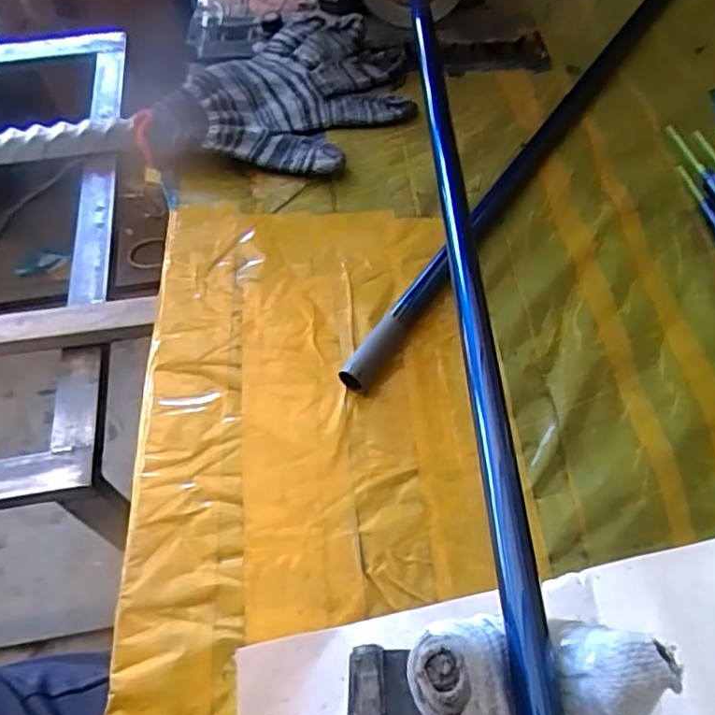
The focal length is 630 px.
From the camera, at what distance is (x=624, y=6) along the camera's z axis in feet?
1.569

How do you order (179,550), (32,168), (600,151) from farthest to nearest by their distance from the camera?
(32,168)
(600,151)
(179,550)

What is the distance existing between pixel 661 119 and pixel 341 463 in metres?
0.322

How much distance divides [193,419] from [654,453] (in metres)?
0.220

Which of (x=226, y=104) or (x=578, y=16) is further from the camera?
(x=578, y=16)

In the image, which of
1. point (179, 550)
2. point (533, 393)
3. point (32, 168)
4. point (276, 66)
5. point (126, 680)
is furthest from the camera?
point (32, 168)

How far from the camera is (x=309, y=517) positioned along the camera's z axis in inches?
11.03

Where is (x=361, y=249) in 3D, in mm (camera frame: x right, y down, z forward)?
(2, -62, 360)

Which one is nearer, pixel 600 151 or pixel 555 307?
pixel 555 307

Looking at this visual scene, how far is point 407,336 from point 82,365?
1.336 ft

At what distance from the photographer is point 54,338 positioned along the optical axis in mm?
608

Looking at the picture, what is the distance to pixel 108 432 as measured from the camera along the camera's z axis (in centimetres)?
111.1

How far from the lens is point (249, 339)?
333 millimetres

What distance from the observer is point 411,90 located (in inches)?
16.81

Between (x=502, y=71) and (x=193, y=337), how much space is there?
11.49 inches

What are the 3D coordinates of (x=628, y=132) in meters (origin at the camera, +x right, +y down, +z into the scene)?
(0.179, -0.148, 0.408)

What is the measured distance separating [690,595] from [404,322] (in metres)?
0.179

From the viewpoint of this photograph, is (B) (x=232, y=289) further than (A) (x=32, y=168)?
No

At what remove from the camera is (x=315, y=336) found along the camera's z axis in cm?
33.2

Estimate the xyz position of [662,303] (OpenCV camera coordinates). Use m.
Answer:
(0.166, -0.030, 0.335)

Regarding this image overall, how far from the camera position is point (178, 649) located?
25.5 centimetres

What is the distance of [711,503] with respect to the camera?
27.3 cm

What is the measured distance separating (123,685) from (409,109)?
36.3 cm
